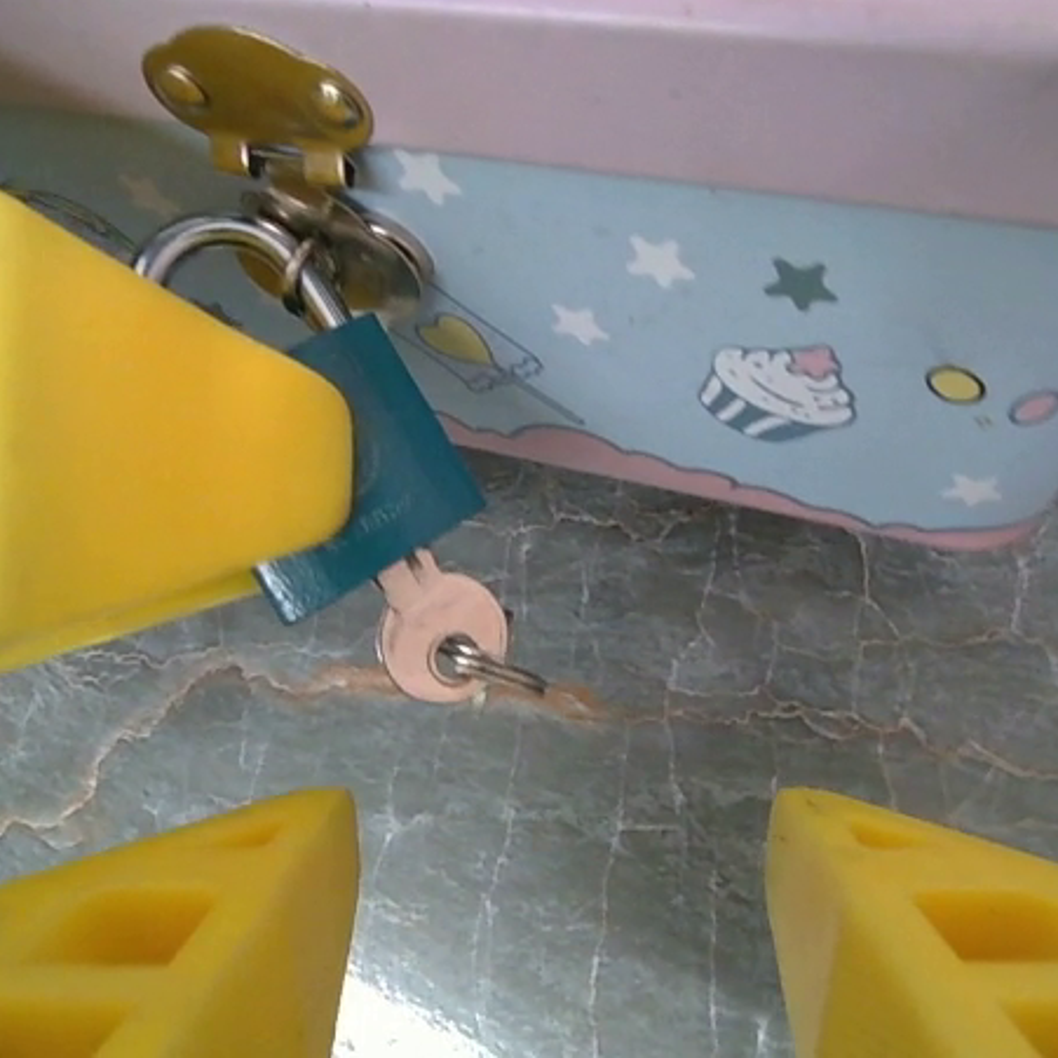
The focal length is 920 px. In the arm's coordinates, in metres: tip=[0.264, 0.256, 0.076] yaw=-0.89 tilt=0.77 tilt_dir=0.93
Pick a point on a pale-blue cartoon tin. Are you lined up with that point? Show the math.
Pale-blue cartoon tin: pixel (787, 285)
Where the gripper would land if it went straight down: (649, 803)
Gap right in the image ≈ 0.025 m
Gap up in the image ≈ 0.050 m
Image right, in the arm's axes = (cos(yaw), sin(yaw)) = (cos(-0.89), sin(-0.89)) = (0.629, -0.777)
Image up, in the arm's axes = (-sin(yaw), cos(yaw)) = (0.777, 0.629)
Move = gap right × image right + gap up × image up = 0.025 × (0.629, -0.777) + 0.050 × (0.777, 0.629) = (0.055, 0.012) m
Target = tip + move = (0.264, 0.256) + (0.055, 0.012) = (0.319, 0.268) m
Length of the move = √(0.055² + 0.012²) = 0.056 m
Lined up (within 0.02 m)? 0.056 ≥ 0.02, so no
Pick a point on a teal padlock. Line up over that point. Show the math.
Teal padlock: pixel (392, 468)
Where the gripper would land if it went straight down: (649, 803)
Gap right in the image ≈ -0.014 m
Gap up in the image ≈ 0.036 m
Image right, in the arm's axes = (cos(yaw), sin(yaw)) = (cos(-0.89), sin(-0.89)) = (0.629, -0.777)
Image up, in the arm's axes = (-sin(yaw), cos(yaw)) = (0.777, 0.629)
Move = gap right × image right + gap up × image up = -0.014 × (0.629, -0.777) + 0.036 × (0.777, 0.629) = (0.019, 0.034) m
Target = tip + move = (0.264, 0.256) + (0.019, 0.034) = (0.283, 0.290) m
Length of the move = √(0.019² + 0.034²) = 0.039 m
Lined up to begin with (within 0.02 m)? 0.039 ≥ 0.02, so no
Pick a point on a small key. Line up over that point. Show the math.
Small key: pixel (435, 629)
Where the gripper would land if it went straight down: (649, 803)
Gap right in the image ≈ -0.014 m
Gap up in the image ≈ 0.021 m
Image right, in the arm's axes = (cos(yaw), sin(yaw)) = (cos(-0.89), sin(-0.89)) = (0.629, -0.777)
Image up, in the arm's axes = (-sin(yaw), cos(yaw)) = (0.777, 0.629)
Move = gap right × image right + gap up × image up = -0.014 × (0.629, -0.777) + 0.021 × (0.777, 0.629) = (0.008, 0.024) m
Target = tip + move = (0.264, 0.256) + (0.008, 0.024) = (0.272, 0.280) m
Length of the move = √(0.008² + 0.024²) = 0.025 m
Lined up to begin with (within 0.02 m)? 0.025 ≥ 0.02, so no
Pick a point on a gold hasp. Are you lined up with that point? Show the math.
Gold hasp: pixel (259, 97)
Where the gripper would land if it went straight down: (649, 803)
Gap right in the image ≈ -0.019 m
Gap up in the image ≈ 0.064 m
Image right, in the arm's axes = (cos(yaw), sin(yaw)) = (cos(-0.89), sin(-0.89)) = (0.629, -0.777)
Image up, in the arm's axes = (-sin(yaw), cos(yaw)) = (0.777, 0.629)
Move = gap right × image right + gap up × image up = -0.019 × (0.629, -0.777) + 0.064 × (0.777, 0.629) = (0.038, 0.055) m
Target = tip + move = (0.264, 0.256) + (0.038, 0.055) = (0.302, 0.311) m
Length of the move = √(0.038² + 0.055²) = 0.067 m
Lined up (within 0.02 m)? 0.067 ≥ 0.02, so no
